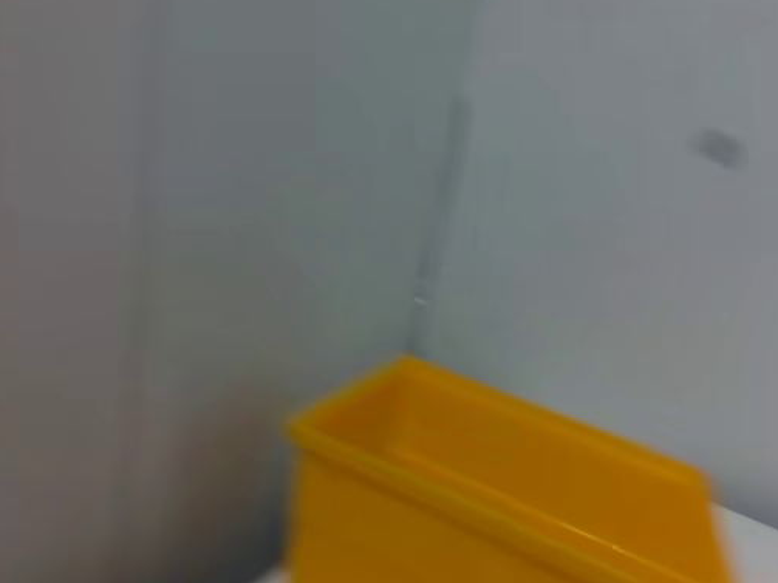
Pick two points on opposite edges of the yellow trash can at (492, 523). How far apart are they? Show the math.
True size ≈ 23.7 cm
Opposite edges: (294, 484), (729, 571)
Size in the image = √((729 - 294)² + (571 - 484)²) = 444 px
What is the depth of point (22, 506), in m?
0.439
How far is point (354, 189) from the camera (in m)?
0.640
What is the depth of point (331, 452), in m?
0.464
